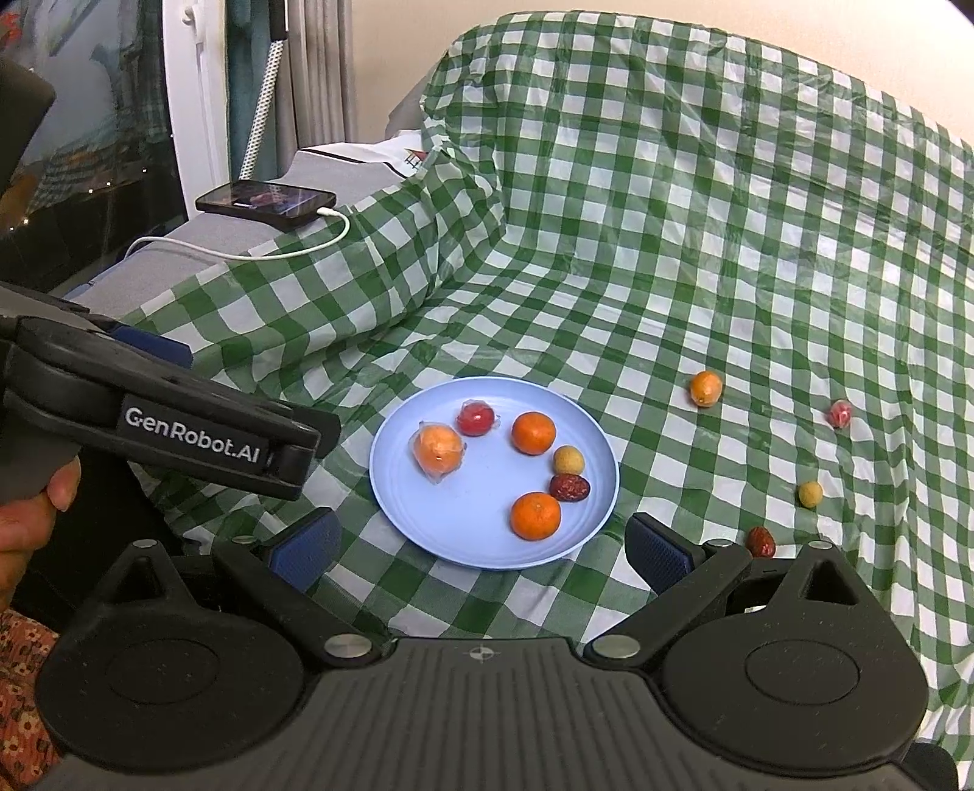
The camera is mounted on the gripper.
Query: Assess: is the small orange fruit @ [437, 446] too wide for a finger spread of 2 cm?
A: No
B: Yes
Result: B
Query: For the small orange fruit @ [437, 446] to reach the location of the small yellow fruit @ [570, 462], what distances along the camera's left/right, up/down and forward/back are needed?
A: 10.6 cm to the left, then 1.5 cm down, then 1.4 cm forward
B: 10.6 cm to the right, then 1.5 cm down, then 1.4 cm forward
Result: B
